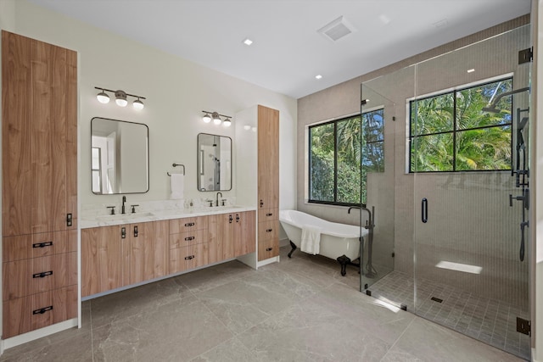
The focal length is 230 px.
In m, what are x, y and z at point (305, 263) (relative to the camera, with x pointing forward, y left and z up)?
(3.88, -0.56, -1.37)

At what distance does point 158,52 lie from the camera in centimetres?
325

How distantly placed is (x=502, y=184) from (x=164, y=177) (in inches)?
151

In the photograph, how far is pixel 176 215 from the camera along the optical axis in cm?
287

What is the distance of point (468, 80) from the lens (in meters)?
2.39

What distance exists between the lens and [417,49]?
321 centimetres

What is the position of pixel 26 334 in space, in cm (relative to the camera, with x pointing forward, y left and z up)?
(198, 208, -130)

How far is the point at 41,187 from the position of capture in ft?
6.65

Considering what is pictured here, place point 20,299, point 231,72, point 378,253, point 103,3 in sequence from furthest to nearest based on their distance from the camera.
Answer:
point 231,72
point 378,253
point 103,3
point 20,299

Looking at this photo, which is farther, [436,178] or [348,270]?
[348,270]

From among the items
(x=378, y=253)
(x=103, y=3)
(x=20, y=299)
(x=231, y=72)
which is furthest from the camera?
(x=231, y=72)

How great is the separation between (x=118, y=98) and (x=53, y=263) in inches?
75.4

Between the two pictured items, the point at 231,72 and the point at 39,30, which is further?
the point at 231,72

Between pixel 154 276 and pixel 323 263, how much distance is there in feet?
8.25

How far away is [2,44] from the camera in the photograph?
190 centimetres

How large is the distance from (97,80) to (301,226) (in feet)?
11.1

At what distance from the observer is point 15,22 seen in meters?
2.36

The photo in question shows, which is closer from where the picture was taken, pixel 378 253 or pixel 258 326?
pixel 258 326

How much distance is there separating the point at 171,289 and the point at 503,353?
3295 mm

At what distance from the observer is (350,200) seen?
441 cm

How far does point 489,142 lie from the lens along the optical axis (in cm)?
223

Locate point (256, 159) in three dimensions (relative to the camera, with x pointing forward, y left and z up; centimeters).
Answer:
(369, 24, 34)

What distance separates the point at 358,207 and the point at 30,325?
419 cm
